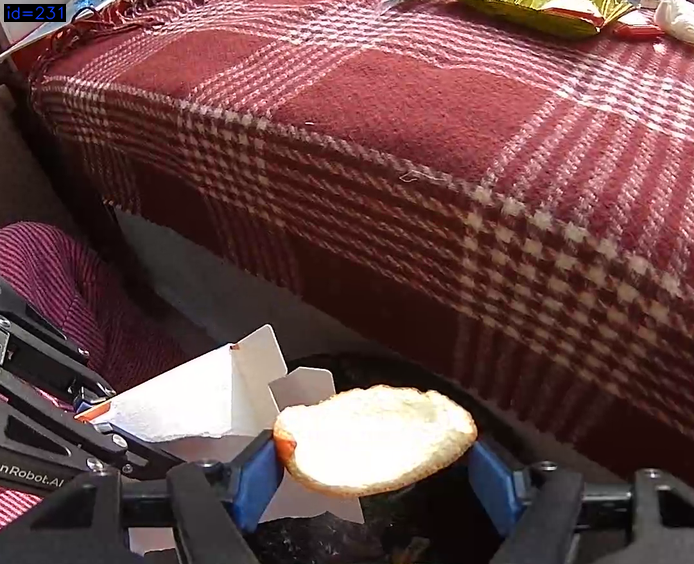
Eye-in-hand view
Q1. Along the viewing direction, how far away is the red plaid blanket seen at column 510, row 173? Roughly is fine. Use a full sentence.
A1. Seen from the camera, the red plaid blanket seen at column 510, row 173 lies at a depth of 18 cm.

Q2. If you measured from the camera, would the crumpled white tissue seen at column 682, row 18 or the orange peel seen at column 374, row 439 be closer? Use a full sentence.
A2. In the depth comparison of the crumpled white tissue seen at column 682, row 18 and the orange peel seen at column 374, row 439, the closer one is the orange peel.

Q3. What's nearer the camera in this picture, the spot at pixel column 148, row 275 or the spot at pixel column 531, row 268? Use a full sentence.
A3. Between the spot at pixel column 148, row 275 and the spot at pixel column 531, row 268, the one closer to the camera is the spot at pixel column 531, row 268.

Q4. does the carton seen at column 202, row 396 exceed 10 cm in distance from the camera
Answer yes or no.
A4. yes

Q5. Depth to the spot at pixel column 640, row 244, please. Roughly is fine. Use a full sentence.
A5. The depth of the spot at pixel column 640, row 244 is 15 cm.

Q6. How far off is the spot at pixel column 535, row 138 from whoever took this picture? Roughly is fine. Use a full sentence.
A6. Along the camera's viewing axis, the spot at pixel column 535, row 138 is 19 cm out.

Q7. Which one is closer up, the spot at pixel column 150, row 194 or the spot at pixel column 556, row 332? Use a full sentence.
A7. Checking the spot at pixel column 150, row 194 against the spot at pixel column 556, row 332, the one with less depth is the spot at pixel column 556, row 332.

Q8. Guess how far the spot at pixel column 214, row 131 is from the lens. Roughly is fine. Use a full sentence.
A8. Measured from the camera, the spot at pixel column 214, row 131 is 27 cm away.

